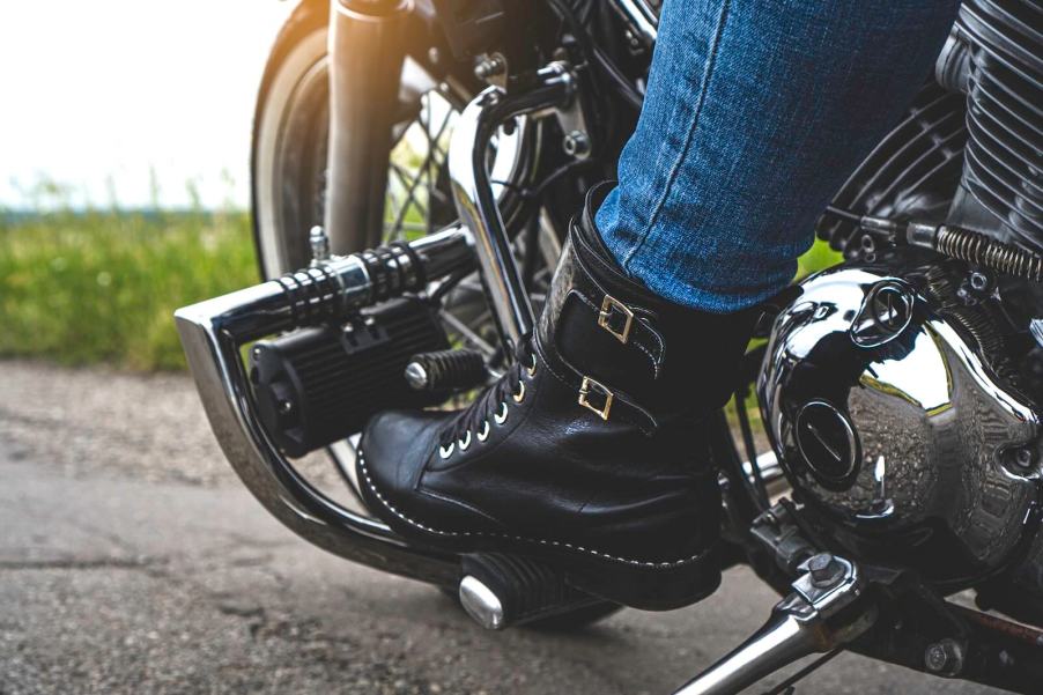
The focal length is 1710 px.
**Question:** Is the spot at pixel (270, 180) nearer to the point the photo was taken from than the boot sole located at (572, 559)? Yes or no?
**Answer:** no

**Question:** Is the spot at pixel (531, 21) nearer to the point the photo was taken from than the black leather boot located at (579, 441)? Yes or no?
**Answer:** no

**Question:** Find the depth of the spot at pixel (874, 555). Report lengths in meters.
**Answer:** 1.27 m

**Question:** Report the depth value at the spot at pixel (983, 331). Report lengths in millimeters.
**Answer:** 1209 mm

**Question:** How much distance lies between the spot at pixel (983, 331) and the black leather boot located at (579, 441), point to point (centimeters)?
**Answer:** 30 cm

